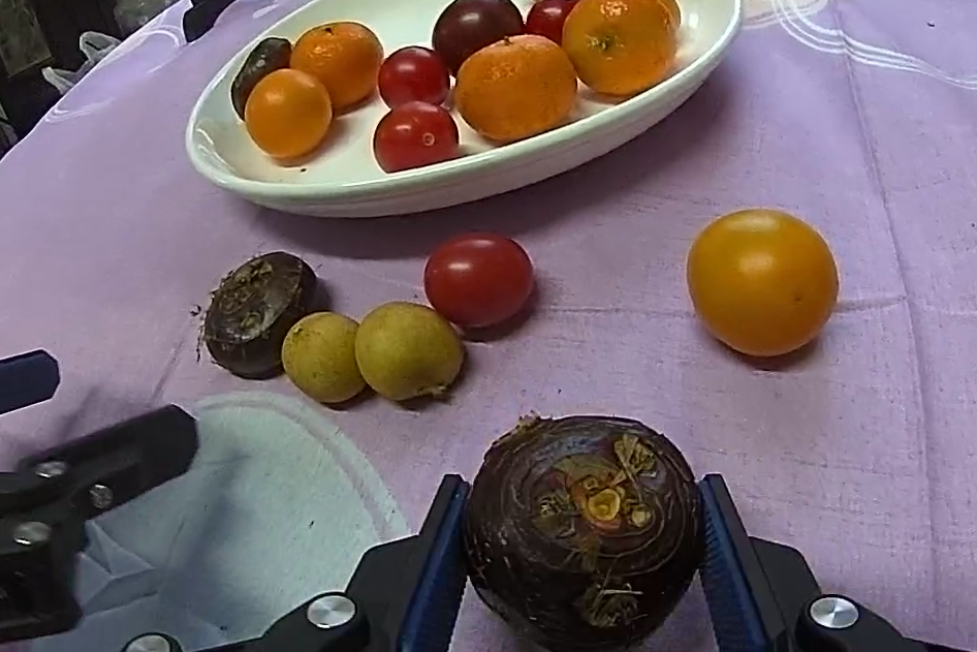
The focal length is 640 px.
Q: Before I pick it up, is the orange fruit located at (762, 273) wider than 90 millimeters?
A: No.
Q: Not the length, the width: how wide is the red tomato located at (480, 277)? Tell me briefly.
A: Approximately 30 millimeters.
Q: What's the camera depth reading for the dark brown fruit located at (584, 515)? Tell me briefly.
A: It's about 102 millimeters away.
